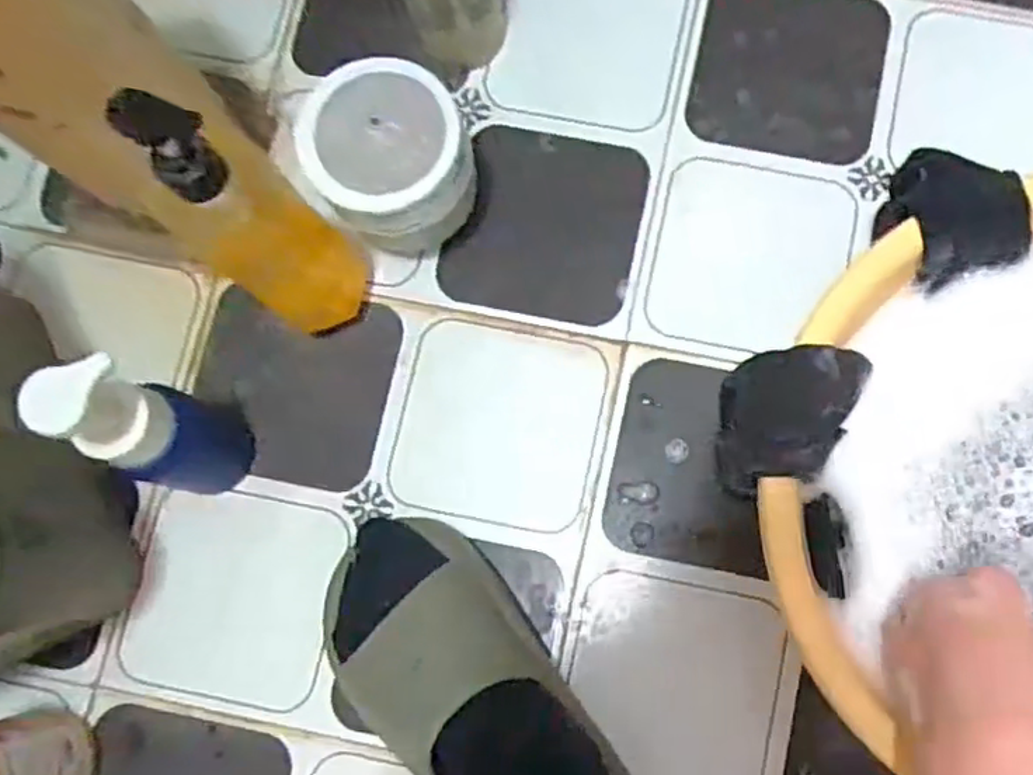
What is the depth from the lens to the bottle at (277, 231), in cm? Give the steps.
Opposite edges: (105, 109), (358, 317)
Actual size across the line of sight: about 18.7 cm
Size in the image = sqrt((358 - 105)^2 + (317 - 109)^2) = 328 px
Focal length: about 830 px
Depth = focal length * actual size / size in the image = 830 * 18.7 / 328 = 47.3 cm
